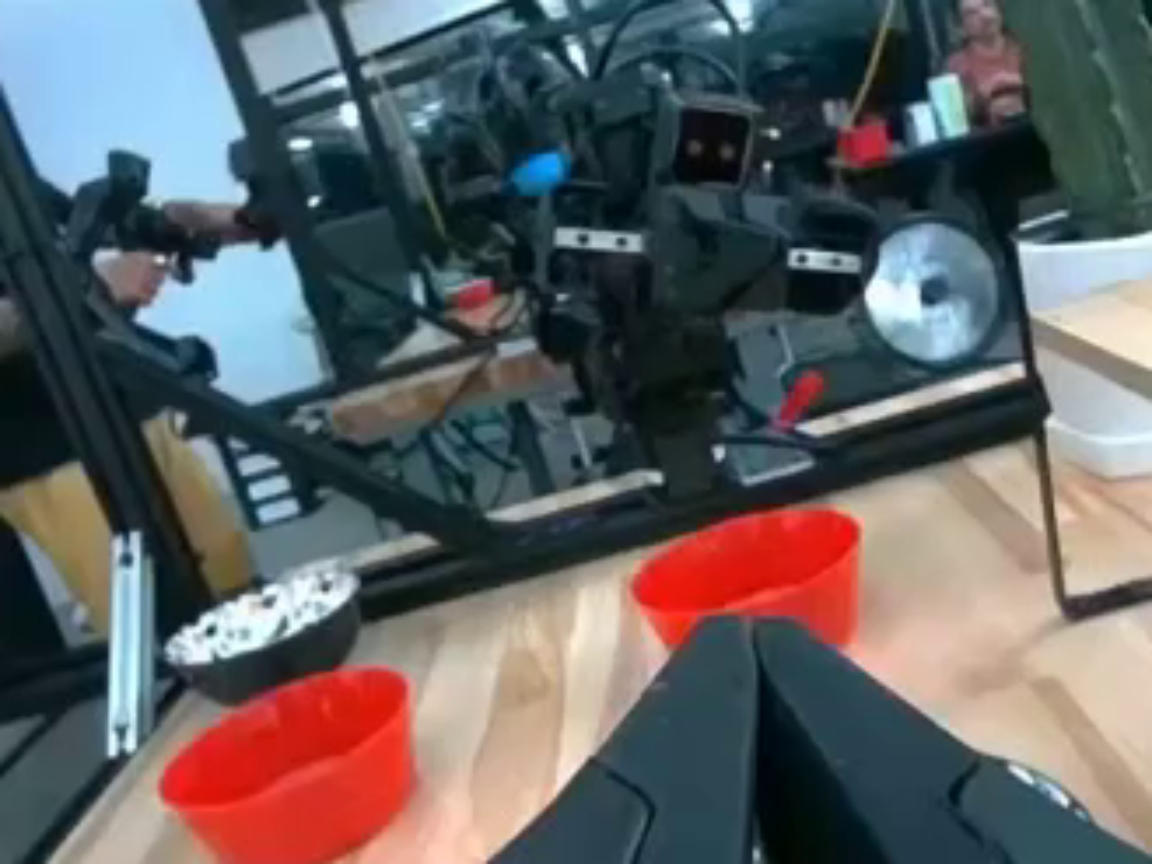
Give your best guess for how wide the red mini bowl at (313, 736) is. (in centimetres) 10.1cm or so.
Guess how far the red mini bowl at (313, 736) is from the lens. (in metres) 0.582m from the camera.
